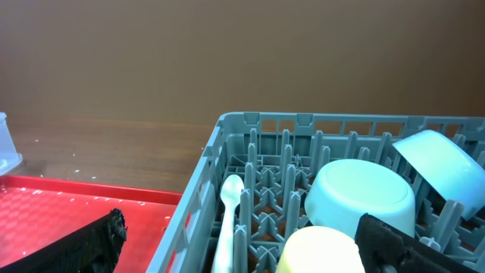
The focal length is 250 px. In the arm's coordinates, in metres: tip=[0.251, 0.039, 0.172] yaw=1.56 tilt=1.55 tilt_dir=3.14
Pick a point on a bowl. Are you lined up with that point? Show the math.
Bowl: at (443, 164)
Spot straight below the gripper: below the picture
Offset right in the picture ≈ 0.226 m
Offset up in the picture ≈ 0.165 m
Picture right, in the arm's axes = (cos(yaw), sin(yaw)) = (cos(1.56), sin(1.56)) = (0.011, 1.000)
Picture up, in the arm's axes = (-sin(yaw), cos(yaw)) = (-1.000, 0.011)
Move = offset right × picture right + offset up × picture up = 0.226 × (0.011, 1.000) + 0.165 × (-1.000, 0.011) = (-0.163, 0.228) m
New position = tip + move = (0.251, 0.039) + (-0.163, 0.228) = (0.088, 0.267) m
Length of the move = √((-0.163)² + 0.228²) = 0.280 m
Lined up (within 0.02 m)? 0.280 ≥ 0.02, so no
